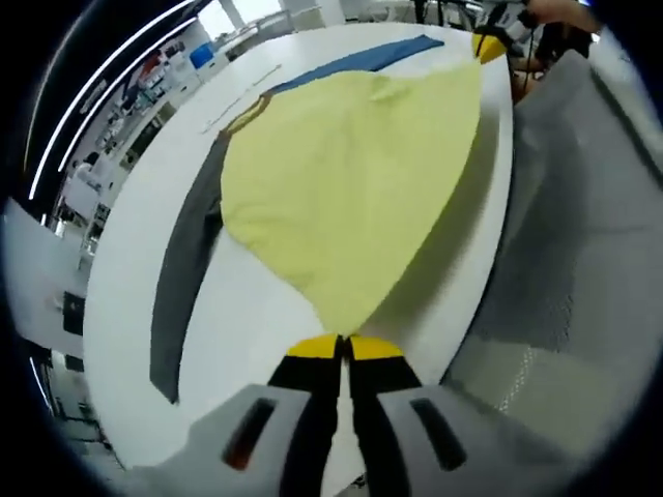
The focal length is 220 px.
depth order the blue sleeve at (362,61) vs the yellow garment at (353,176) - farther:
the blue sleeve
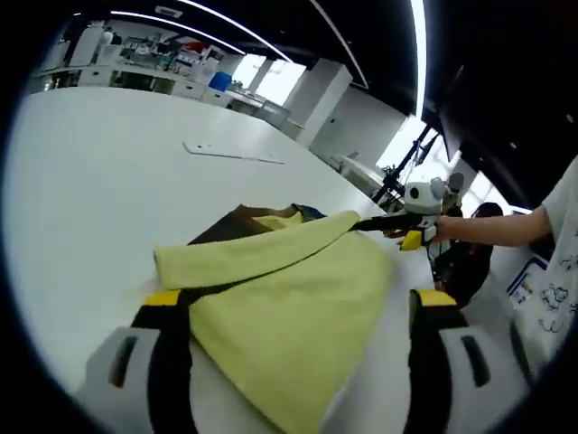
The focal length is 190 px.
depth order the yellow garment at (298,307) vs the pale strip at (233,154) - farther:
the pale strip
